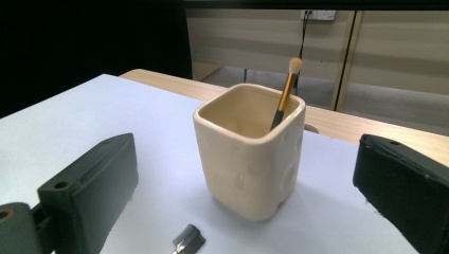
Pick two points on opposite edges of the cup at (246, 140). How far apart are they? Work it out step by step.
Physical span ~ 13.3 cm
Edges: (239, 214), (252, 85)
Span in pixels = sqrt((252 - 239)**2 + (214 - 85)**2) = 130 px
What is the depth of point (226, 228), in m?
0.234
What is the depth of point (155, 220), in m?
0.248
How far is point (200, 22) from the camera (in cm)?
162.0
